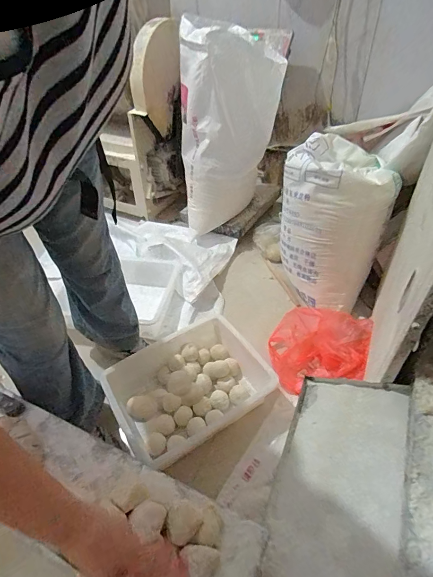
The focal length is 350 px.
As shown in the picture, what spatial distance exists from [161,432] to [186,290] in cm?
51.3

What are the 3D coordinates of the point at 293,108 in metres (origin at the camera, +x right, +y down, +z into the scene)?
(0.352, -0.820, 1.578)

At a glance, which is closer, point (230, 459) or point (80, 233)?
point (80, 233)

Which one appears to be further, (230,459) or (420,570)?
(230,459)

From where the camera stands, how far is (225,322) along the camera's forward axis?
1108mm

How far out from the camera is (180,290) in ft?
4.25

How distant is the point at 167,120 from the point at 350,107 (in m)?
0.77

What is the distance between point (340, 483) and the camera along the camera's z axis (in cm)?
60.3

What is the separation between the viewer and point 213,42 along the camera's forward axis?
3.449 feet

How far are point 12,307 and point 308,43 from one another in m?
1.43

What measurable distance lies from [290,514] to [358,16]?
1578 millimetres

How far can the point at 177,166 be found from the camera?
1.60m

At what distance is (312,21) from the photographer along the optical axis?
1.31 m

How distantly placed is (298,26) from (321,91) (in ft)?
0.83

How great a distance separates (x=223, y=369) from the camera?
1.06m

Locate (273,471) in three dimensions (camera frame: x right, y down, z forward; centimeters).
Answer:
(14.4, 46.3, 87.7)

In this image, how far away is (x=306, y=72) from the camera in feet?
4.77

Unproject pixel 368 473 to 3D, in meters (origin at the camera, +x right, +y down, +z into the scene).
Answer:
(0.260, 0.317, 0.592)

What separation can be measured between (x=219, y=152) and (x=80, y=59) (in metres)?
1.10

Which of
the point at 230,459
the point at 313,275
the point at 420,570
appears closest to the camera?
the point at 420,570

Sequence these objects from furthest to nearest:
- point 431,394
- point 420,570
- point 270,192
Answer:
point 270,192
point 431,394
point 420,570

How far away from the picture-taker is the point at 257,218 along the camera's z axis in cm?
152.2

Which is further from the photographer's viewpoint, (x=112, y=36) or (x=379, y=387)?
(x=379, y=387)
